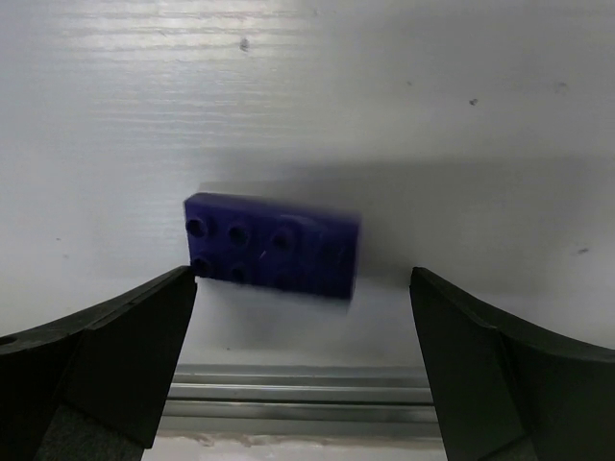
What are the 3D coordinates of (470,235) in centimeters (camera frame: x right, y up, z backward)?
(5.7, -0.3, -14.0)

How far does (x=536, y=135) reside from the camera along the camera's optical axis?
0.403 feet

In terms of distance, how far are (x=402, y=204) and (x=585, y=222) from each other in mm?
66

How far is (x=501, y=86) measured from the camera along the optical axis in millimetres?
118

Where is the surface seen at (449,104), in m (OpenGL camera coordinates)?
(0.043, 0.040, -0.121)

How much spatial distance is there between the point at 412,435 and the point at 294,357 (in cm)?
7.1

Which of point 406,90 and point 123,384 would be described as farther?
point 406,90

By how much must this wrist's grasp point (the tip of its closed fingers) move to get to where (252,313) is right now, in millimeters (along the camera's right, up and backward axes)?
(-22, -18, -14)

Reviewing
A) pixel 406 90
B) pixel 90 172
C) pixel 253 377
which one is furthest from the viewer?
pixel 253 377

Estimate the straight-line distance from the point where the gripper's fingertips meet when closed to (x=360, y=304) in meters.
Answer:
0.029

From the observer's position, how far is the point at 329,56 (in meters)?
0.118

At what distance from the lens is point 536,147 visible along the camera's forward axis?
124 mm

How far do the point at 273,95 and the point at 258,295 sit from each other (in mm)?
81

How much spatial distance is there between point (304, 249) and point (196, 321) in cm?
7.2

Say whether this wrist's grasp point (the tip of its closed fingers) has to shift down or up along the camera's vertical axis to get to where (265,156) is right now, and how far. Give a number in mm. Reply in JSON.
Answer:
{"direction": "up", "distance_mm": 44}

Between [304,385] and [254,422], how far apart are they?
0.119 ft

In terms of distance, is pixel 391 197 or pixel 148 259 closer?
pixel 391 197

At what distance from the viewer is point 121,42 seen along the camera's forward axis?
0.121 metres

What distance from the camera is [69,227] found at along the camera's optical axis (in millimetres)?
152

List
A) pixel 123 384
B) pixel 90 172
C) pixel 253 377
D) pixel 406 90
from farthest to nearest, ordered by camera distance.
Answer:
pixel 253 377 > pixel 90 172 > pixel 406 90 > pixel 123 384

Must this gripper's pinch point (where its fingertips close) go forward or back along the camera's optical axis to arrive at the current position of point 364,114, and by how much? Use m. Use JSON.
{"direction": "back", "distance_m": 0.025}

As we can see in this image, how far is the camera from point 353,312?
0.159 m

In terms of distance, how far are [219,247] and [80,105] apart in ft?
0.228

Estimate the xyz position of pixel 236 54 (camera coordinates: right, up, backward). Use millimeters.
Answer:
(-25, 55, -120)

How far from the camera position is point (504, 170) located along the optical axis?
129 millimetres

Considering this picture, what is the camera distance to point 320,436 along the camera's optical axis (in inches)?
7.35
